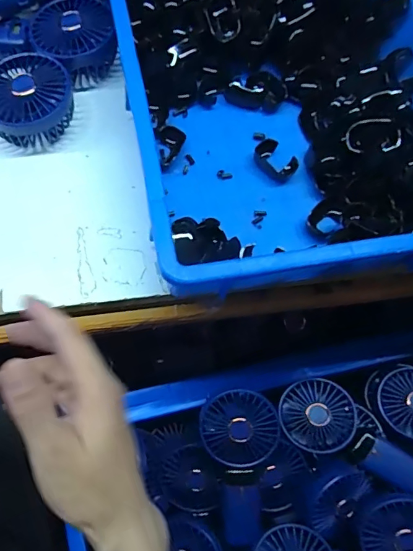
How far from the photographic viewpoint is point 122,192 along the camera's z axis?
430 mm

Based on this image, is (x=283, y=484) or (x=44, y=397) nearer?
(x=44, y=397)

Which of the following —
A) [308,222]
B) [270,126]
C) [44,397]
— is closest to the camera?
[44,397]

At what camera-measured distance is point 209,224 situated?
1.321ft

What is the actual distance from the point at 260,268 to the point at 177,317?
0.359ft

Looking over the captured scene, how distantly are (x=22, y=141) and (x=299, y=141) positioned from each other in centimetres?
27.9

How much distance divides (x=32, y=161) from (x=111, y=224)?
0.107m

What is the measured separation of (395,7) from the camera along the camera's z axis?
499 millimetres

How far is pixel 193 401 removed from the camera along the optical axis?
551 mm

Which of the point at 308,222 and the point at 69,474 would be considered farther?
the point at 308,222

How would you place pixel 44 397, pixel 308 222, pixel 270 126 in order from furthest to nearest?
pixel 270 126, pixel 308 222, pixel 44 397

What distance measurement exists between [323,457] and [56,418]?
0.417 m

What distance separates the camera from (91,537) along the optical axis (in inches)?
9.32

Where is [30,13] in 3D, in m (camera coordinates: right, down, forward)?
(-0.188, -0.270, 0.461)

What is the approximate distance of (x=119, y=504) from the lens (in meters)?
0.236

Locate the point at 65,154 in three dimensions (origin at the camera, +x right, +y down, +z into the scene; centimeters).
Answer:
(-14.5, -12.0, 44.0)

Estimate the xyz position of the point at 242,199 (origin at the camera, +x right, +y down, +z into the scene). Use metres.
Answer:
(0.028, -0.069, 0.447)

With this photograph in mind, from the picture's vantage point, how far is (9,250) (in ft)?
1.277

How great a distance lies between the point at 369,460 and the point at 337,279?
0.770ft

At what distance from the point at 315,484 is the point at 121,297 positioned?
31.2 centimetres

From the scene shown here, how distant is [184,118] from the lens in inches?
18.62

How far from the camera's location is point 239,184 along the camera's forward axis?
0.455 metres
